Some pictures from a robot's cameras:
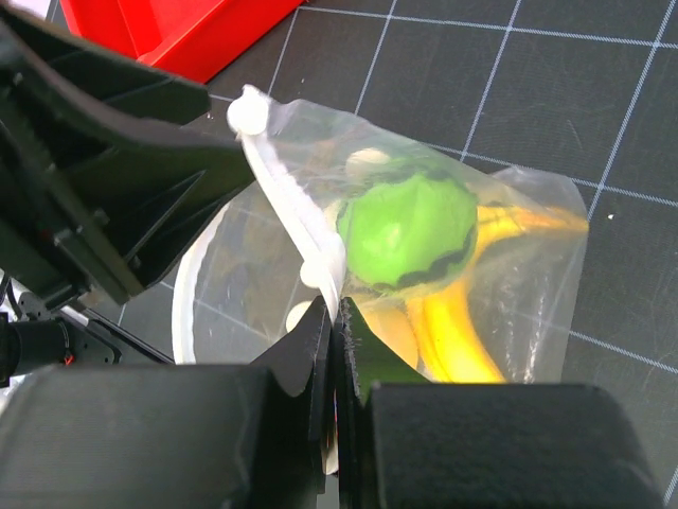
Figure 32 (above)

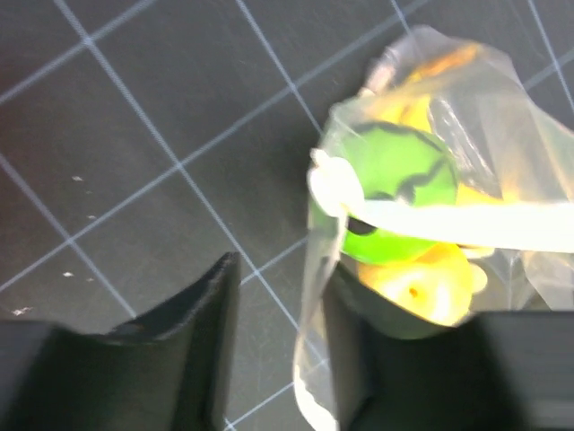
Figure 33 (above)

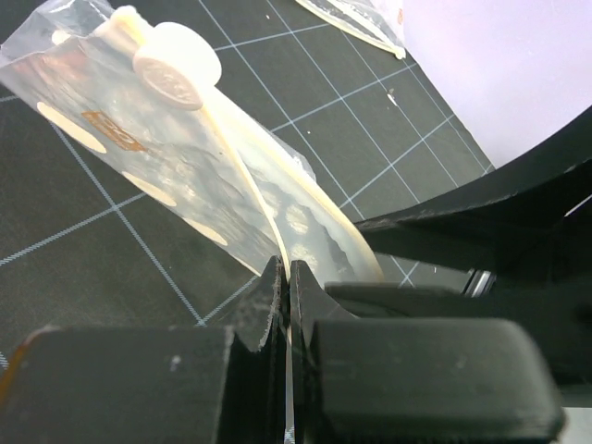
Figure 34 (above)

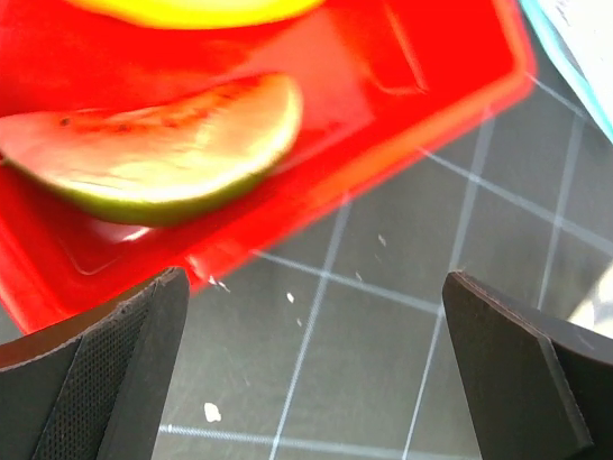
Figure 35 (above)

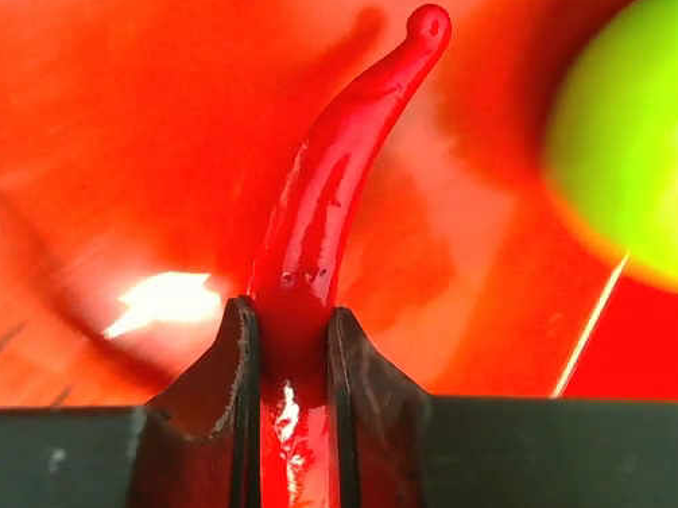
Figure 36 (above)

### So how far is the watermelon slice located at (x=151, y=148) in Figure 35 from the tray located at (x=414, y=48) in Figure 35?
About 0.198 metres

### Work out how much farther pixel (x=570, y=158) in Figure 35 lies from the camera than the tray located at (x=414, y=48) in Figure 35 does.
About 0.089 metres

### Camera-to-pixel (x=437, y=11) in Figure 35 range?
About 0.278 metres

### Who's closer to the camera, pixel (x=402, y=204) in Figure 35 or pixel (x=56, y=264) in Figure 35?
Pixel (x=56, y=264) in Figure 35

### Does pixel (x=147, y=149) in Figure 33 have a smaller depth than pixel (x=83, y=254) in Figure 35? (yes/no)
No

